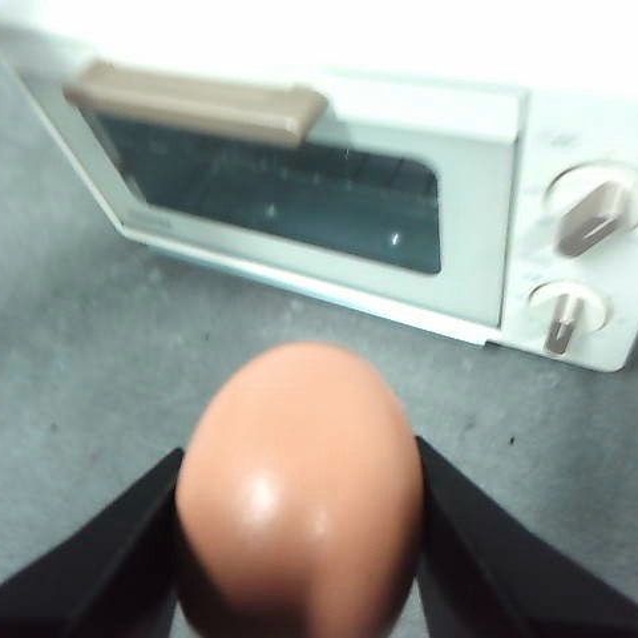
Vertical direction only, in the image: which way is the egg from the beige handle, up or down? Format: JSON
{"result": "down"}

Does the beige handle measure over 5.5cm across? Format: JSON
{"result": false}

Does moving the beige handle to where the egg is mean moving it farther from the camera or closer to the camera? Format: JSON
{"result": "closer"}

